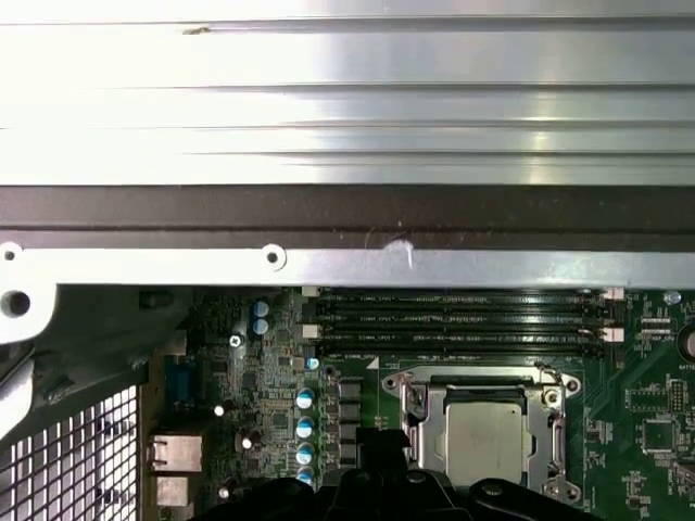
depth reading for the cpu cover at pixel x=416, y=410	222 mm
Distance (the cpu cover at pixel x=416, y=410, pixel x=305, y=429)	58 mm
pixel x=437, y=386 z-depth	219 mm
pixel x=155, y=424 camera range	206 mm
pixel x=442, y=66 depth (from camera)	248 mm
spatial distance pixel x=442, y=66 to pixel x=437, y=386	180 mm
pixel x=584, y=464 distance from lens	222 mm
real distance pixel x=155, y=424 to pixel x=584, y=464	218 mm
